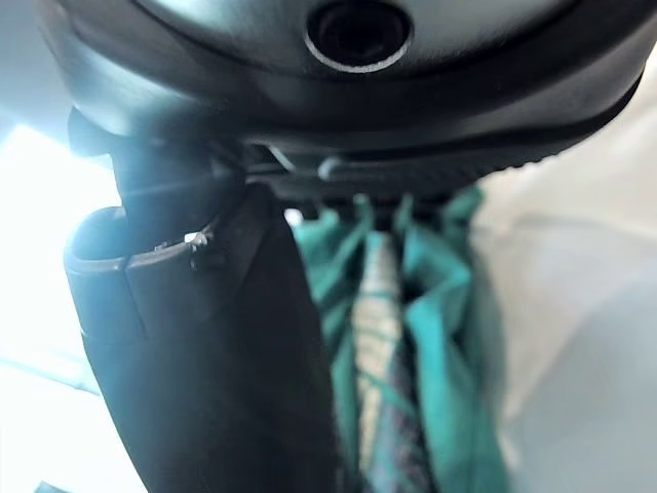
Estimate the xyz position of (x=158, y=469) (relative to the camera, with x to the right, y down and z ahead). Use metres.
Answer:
(-0.038, 0.047, 0.066)

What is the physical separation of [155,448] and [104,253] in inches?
1.63

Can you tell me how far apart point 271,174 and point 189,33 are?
0.106ft

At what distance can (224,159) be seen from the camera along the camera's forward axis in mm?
60

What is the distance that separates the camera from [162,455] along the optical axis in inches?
2.52

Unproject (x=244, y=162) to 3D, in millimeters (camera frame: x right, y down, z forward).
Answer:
(-19, -18, 64)

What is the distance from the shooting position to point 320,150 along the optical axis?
2.32 inches

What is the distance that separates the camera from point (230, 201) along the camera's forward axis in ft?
0.20

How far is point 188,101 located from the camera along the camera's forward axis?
0.156 ft

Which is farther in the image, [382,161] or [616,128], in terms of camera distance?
[616,128]

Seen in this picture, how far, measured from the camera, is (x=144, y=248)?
6.0 centimetres

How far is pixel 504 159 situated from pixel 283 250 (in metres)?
0.05

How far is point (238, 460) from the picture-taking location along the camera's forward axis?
0.216 feet

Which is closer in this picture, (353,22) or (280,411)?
(353,22)

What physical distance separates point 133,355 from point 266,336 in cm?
2.4

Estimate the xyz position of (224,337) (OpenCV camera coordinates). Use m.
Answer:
(-0.021, 0.017, 0.059)

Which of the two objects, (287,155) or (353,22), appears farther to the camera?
(287,155)

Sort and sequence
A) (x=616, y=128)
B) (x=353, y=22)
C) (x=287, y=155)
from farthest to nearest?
(x=616, y=128) > (x=287, y=155) > (x=353, y=22)

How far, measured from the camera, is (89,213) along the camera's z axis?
0.207ft

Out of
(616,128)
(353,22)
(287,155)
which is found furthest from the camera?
(616,128)

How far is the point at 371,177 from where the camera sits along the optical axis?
69 millimetres

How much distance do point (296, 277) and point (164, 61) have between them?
0.05 m
